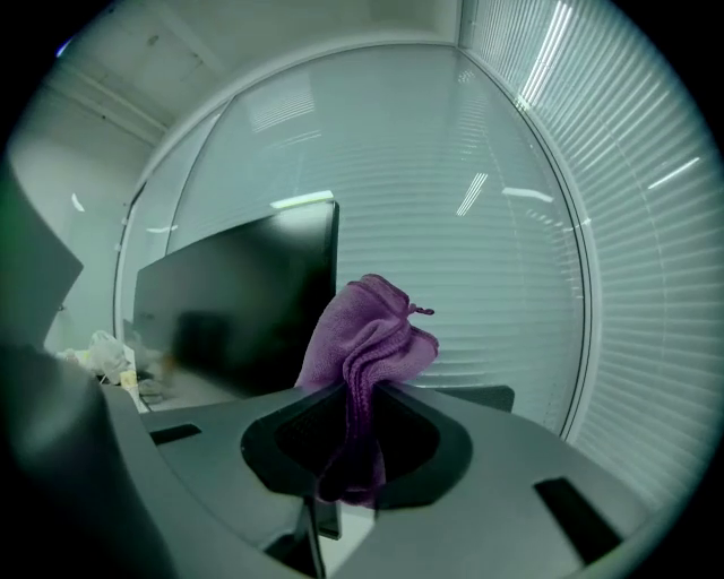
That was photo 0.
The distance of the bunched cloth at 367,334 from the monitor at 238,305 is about 12.0 cm.
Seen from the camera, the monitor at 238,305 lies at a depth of 13.7 cm.
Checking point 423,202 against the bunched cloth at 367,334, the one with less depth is the bunched cloth at 367,334.
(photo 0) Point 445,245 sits 27.4 cm from the camera.
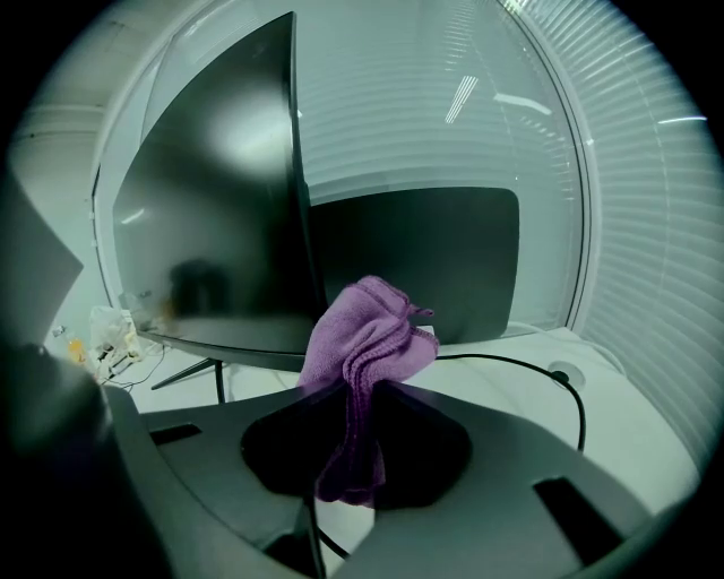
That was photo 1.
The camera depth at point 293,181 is 8.6 cm.
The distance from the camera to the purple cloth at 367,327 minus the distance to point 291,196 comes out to 2.6 cm.
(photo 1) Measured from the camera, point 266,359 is 12.9 cm away.
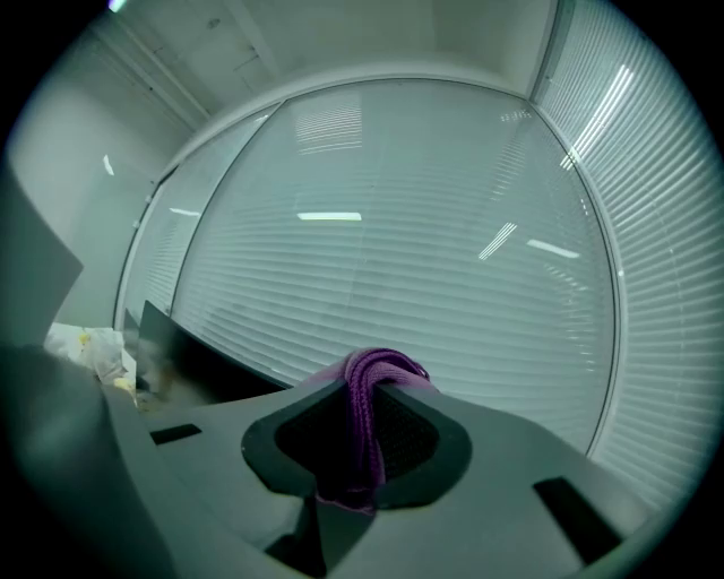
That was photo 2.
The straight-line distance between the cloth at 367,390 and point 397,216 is 30.5 cm.
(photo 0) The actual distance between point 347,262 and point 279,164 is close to 34.8 cm.
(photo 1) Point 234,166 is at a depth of 8.8 cm.
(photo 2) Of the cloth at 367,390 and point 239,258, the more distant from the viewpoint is point 239,258.
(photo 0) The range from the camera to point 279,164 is 36.7 cm.
